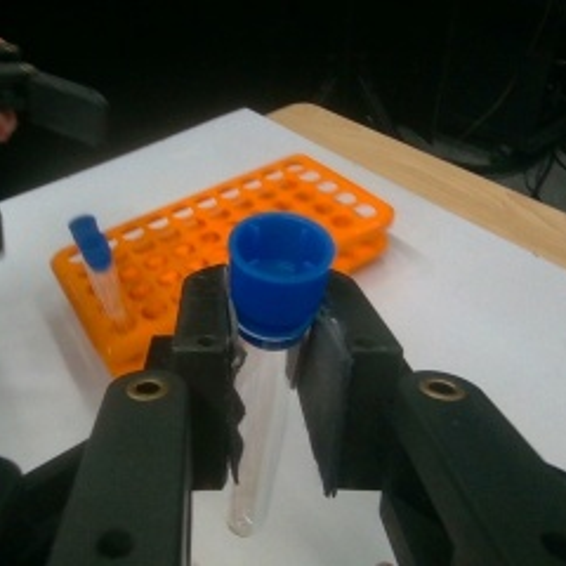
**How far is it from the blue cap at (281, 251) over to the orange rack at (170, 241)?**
~31.3 centimeters

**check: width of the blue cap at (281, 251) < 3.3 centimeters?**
yes

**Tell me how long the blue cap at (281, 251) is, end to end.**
~2.1 centimeters

